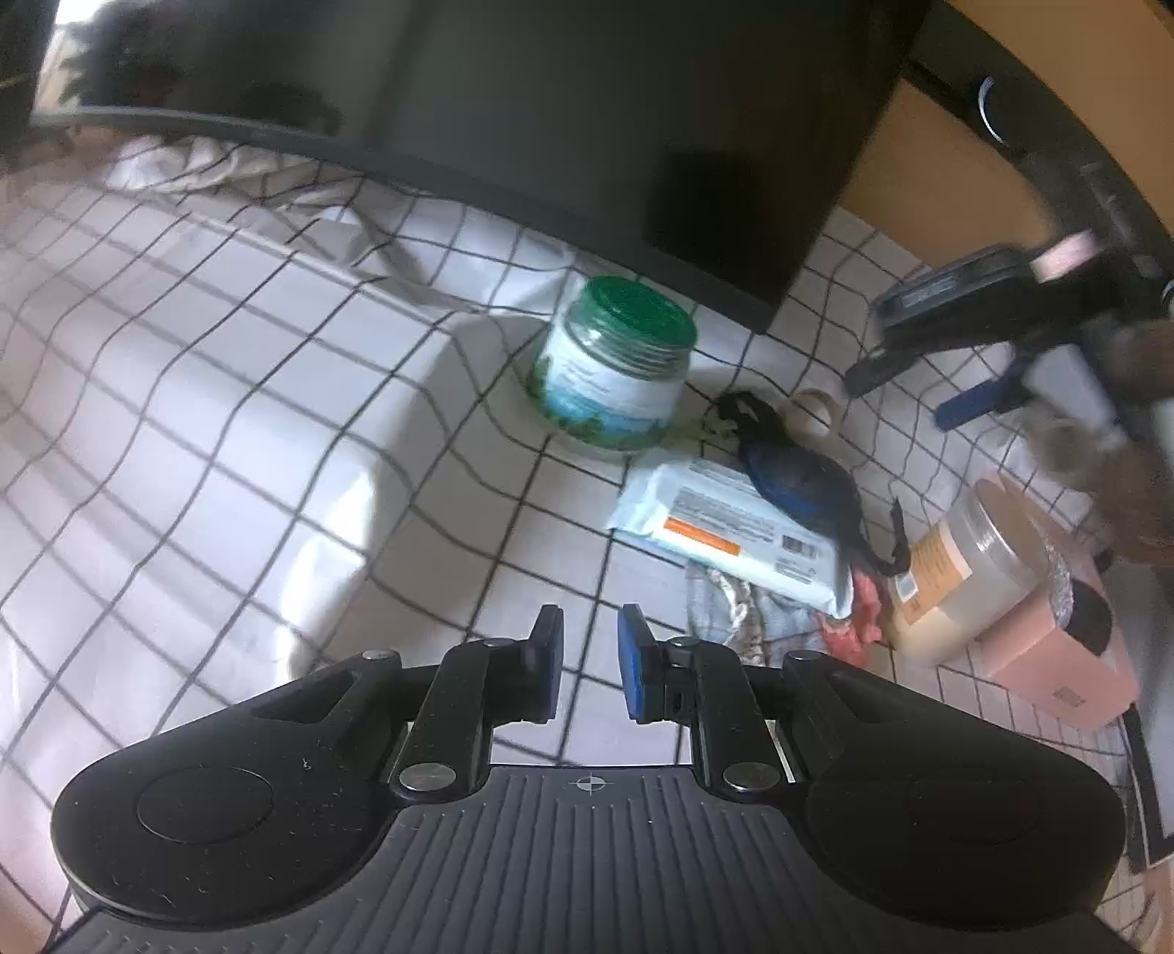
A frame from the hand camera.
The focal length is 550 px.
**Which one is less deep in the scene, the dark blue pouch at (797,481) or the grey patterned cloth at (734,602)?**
The grey patterned cloth

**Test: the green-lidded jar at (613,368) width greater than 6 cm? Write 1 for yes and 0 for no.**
1

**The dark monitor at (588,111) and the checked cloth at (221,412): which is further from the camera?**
The dark monitor

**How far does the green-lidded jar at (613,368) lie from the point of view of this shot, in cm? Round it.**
~26 cm

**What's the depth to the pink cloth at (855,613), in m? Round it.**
~0.26 m

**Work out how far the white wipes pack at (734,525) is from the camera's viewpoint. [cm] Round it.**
~28 cm

